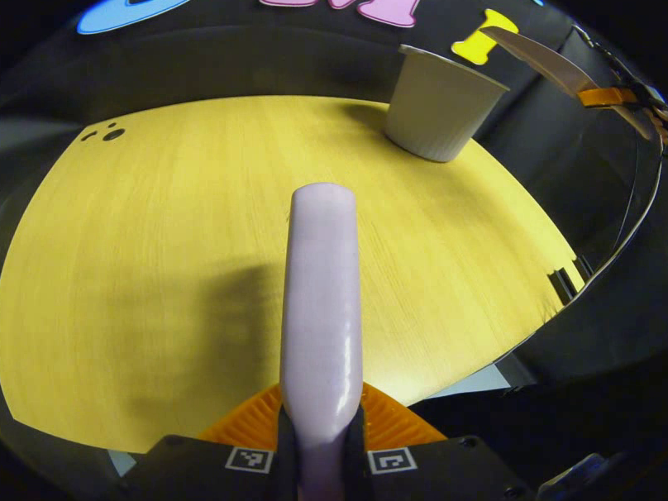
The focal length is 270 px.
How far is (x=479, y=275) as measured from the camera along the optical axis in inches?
13.19

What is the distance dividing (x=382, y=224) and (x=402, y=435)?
0.301m

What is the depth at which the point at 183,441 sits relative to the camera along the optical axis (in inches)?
2.11

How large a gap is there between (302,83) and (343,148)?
0.296 m

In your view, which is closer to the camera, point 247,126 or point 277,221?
point 277,221

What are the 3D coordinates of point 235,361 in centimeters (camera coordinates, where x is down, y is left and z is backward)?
(11.4, 8.9, -20.8)

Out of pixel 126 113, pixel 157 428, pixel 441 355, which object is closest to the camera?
pixel 157 428

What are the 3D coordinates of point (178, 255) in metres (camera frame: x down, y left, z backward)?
(0.005, 0.172, -0.259)

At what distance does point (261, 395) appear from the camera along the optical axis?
110mm

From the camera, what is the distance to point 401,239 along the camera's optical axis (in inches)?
13.42

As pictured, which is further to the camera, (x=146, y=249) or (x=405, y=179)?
(x=405, y=179)

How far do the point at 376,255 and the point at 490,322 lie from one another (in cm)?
18.5

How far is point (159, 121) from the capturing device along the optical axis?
41.0 cm

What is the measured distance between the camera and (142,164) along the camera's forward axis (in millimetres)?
329

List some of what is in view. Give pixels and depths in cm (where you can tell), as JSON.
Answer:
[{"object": "small broom", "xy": [322, 293], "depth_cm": 11.7}, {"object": "dustpan", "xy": [537, 54]}, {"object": "yellow desktop", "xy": [135, 276], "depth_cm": 23.2}, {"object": "pale garbage bin", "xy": [442, 107], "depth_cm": 38.1}]

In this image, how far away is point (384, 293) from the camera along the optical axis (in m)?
0.286

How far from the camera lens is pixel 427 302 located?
0.952 feet

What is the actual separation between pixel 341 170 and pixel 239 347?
1.062 feet
